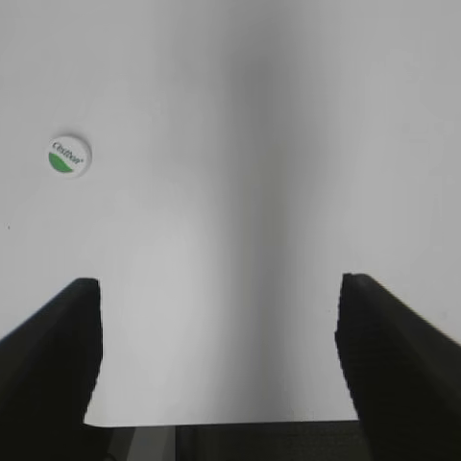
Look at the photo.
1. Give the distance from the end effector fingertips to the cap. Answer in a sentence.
It's 0.264 m.
